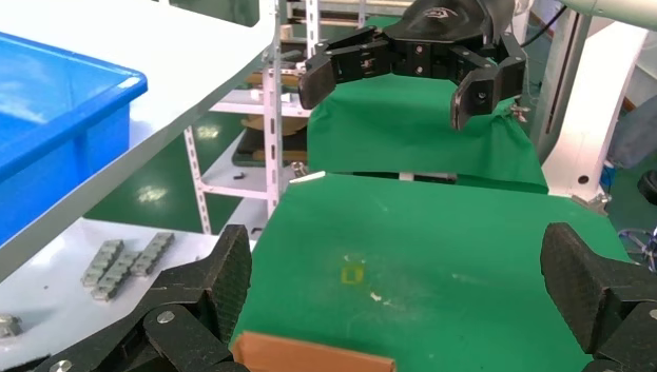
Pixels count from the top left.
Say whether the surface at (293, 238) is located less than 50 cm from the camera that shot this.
No.
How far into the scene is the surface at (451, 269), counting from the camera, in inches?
26.7
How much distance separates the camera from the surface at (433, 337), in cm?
56.6
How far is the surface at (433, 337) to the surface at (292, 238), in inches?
11.0
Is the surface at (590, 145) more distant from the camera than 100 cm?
Yes.
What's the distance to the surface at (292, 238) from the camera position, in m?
0.739
